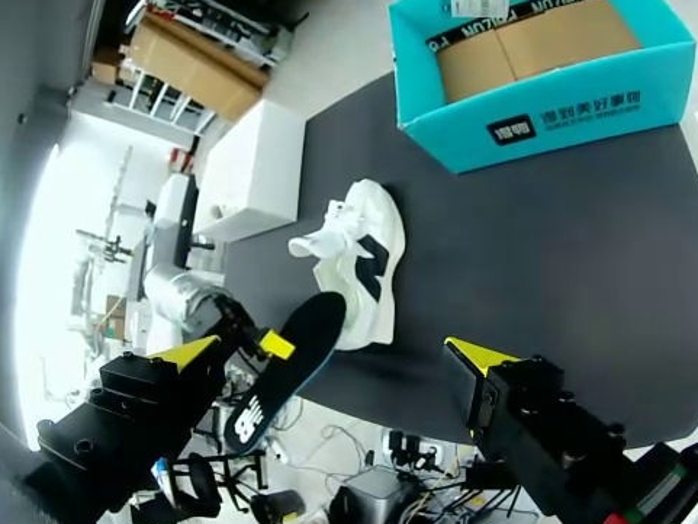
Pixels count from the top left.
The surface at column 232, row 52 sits 2.82 m from the camera.
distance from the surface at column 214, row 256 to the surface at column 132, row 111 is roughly 3.87 m
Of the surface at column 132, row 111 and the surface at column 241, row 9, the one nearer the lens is the surface at column 241, row 9.
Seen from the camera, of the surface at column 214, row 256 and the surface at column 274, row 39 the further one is the surface at column 274, row 39.
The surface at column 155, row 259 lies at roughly 1.99 m from the camera.
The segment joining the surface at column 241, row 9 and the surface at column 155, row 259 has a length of 2.90 m.
